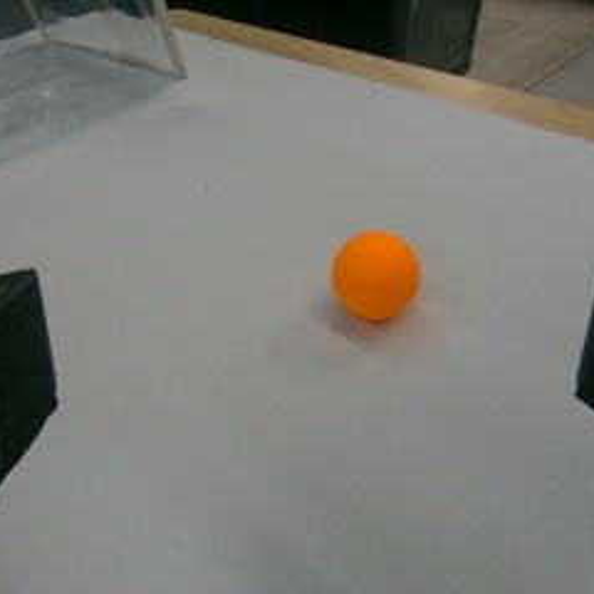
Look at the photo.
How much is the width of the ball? Approx. 0.038 metres.
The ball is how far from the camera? Approx. 0.231 metres.
